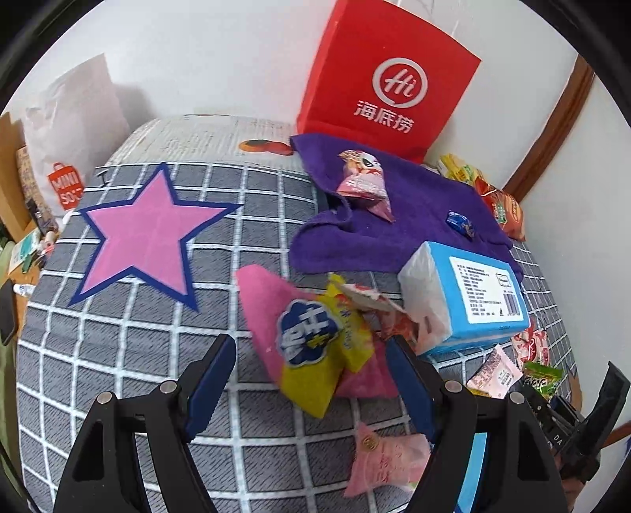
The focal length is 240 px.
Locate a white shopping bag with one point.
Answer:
(67, 130)

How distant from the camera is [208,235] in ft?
0.671

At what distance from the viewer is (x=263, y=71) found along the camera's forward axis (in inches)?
11.99

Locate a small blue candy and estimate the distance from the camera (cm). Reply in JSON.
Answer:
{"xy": [460, 223], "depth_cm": 32.1}

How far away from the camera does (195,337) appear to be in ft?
0.505

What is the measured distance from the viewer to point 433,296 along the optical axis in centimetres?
18.0

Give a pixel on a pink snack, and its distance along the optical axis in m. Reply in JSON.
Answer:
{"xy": [363, 182], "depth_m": 0.244}

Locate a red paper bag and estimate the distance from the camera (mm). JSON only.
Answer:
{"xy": [387, 79], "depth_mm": 245}

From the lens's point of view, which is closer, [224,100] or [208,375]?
[208,375]

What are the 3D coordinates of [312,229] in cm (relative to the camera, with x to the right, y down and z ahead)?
(0.1, -3.7, 19.8)

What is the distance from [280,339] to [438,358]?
0.508ft

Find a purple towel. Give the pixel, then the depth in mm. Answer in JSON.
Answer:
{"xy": [414, 221], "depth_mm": 300}

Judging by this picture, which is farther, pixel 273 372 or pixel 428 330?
pixel 428 330

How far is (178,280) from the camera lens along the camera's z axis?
174mm

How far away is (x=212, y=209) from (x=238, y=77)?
292 millimetres

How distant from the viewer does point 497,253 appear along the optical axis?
0.310 m

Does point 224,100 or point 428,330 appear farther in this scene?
point 224,100

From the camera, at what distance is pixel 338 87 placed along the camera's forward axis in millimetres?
262

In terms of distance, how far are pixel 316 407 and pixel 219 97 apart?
479mm

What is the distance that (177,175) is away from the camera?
0.759 feet

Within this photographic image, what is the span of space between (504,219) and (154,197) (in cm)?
59.4

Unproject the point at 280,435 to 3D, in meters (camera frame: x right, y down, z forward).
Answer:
(-0.020, 0.106, 0.134)
